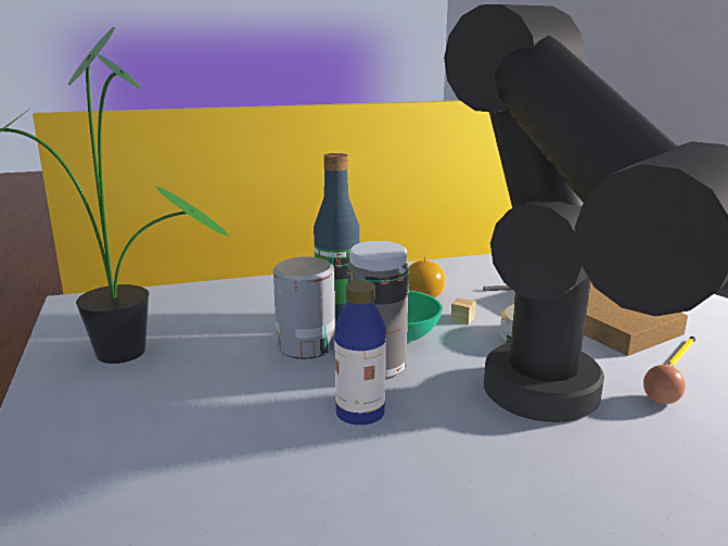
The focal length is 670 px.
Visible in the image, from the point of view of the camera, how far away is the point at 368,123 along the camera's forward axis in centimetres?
123.9

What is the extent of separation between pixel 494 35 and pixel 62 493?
0.566 m

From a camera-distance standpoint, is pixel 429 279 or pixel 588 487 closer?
pixel 588 487

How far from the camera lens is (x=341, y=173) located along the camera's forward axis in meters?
0.835

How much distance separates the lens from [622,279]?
43.6cm

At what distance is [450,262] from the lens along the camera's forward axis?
3.764ft

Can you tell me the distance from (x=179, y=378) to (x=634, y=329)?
21.99 inches

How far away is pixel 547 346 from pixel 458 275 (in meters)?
0.406

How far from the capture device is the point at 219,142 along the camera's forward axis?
117.9cm

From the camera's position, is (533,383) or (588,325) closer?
(533,383)

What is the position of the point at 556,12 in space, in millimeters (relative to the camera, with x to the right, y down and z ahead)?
(190, -257, 657)

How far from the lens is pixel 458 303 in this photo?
918 millimetres

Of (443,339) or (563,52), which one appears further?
(443,339)

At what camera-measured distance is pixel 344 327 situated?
66.1cm

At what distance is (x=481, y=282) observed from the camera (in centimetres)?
105.9

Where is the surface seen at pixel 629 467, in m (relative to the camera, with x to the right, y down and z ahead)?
(0.250, 0.183, 0.626)

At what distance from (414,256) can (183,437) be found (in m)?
0.773
